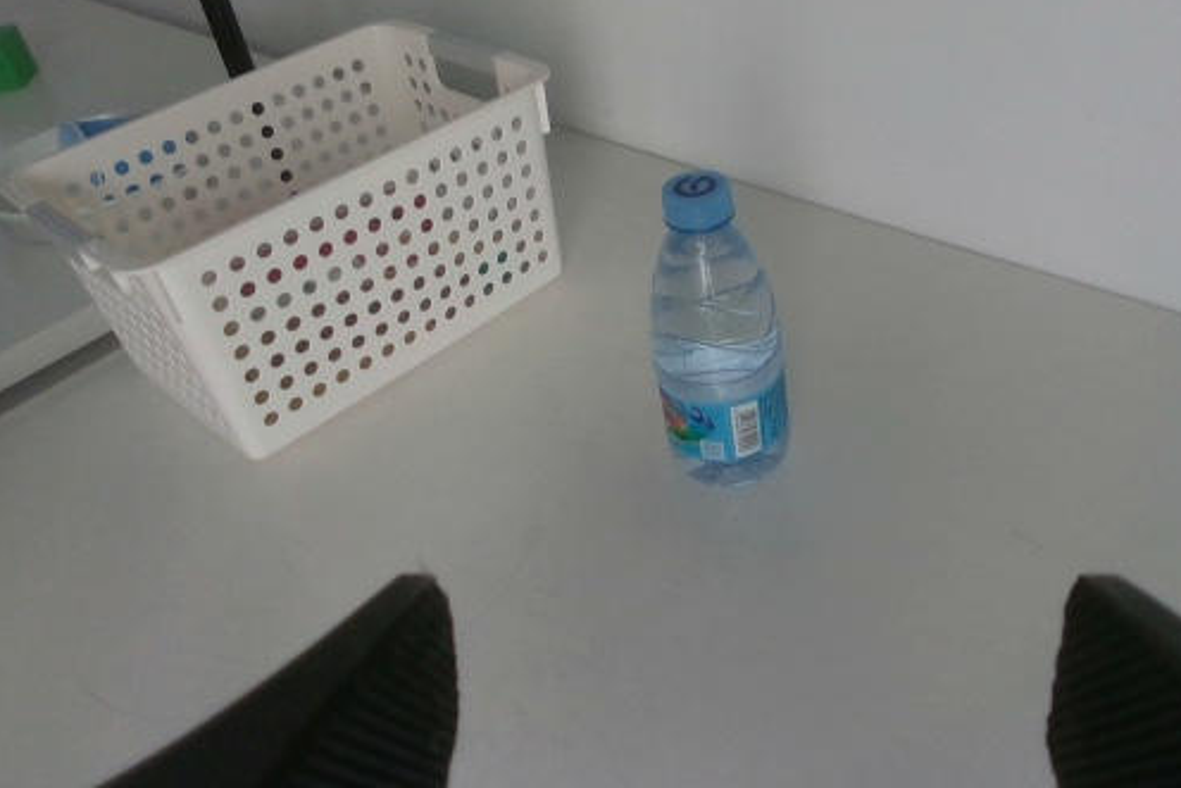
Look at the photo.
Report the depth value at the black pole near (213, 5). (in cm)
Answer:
Around 76.9 centimetres
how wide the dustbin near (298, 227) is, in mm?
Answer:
Around 262 millimetres
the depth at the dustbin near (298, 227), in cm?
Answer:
Around 54.5 centimetres
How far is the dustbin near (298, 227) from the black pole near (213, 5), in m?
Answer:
Around 0.323 metres
